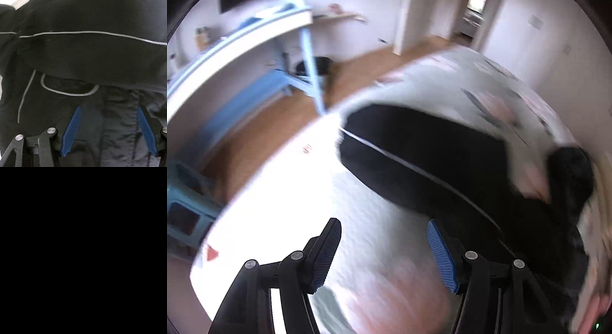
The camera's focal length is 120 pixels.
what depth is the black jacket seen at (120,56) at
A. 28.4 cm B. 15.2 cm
B. 15.2 cm
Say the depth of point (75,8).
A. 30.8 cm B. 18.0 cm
B. 18.0 cm
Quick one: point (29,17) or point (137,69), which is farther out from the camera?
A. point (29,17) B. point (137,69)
A. point (29,17)
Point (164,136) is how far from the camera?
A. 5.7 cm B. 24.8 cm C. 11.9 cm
A. 5.7 cm
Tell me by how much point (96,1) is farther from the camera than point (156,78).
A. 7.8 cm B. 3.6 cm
B. 3.6 cm
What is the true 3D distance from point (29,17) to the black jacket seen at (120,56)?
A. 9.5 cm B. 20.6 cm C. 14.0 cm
B. 20.6 cm
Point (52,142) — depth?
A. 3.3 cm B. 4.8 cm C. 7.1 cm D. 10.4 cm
C. 7.1 cm
